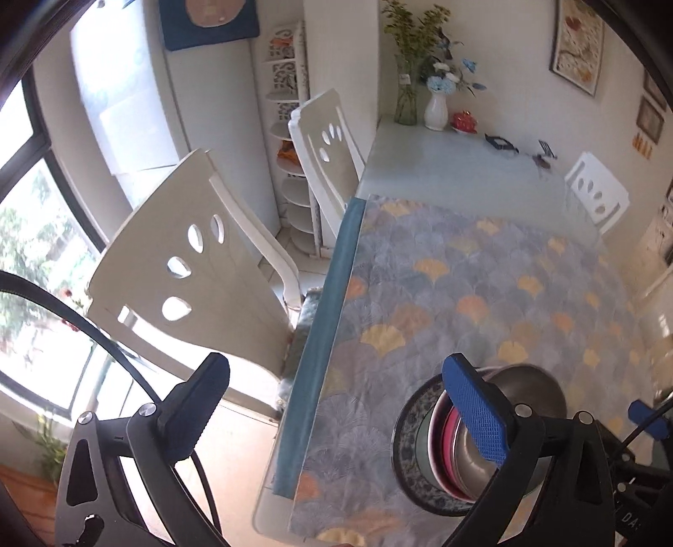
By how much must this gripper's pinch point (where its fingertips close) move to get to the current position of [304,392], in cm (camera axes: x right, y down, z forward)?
(-3.3, 9.4, 14.9)

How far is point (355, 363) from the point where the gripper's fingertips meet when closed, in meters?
0.184

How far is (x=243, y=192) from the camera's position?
1092mm

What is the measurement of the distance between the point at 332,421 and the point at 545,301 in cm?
39.8

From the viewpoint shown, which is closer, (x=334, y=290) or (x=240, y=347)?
(x=334, y=290)

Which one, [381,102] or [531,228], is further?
[381,102]

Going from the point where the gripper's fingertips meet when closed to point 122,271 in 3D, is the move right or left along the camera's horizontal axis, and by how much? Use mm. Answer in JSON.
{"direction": "left", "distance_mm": 266}

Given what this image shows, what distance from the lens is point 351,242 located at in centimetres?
42.2

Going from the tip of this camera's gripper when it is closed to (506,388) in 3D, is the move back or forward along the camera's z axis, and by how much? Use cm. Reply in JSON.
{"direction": "forward", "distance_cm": 3.2}

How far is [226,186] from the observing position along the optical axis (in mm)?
446

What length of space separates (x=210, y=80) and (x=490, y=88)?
3.414 ft

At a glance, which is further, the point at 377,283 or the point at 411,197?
the point at 411,197

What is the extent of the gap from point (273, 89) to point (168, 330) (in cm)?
106.6

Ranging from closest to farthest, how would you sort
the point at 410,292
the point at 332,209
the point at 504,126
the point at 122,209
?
1. the point at 410,292
2. the point at 332,209
3. the point at 504,126
4. the point at 122,209

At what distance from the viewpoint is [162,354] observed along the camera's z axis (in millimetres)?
291

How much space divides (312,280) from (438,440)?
3.930 feet

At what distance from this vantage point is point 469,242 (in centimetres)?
42.2

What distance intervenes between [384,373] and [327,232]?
105.5cm

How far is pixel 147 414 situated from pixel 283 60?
96.3 cm

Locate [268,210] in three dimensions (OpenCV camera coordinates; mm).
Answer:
(-360, -394, 1373)

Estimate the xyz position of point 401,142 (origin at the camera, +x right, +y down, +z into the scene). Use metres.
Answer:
(0.214, -0.437, 0.717)

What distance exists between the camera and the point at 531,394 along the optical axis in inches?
6.24

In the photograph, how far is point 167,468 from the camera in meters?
0.043

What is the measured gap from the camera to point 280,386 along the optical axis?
1.937 ft

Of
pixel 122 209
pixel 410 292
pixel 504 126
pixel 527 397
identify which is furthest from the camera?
pixel 122 209

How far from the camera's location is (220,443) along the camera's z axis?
0.839 metres

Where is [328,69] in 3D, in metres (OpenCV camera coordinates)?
(-0.017, -0.720, 0.665)
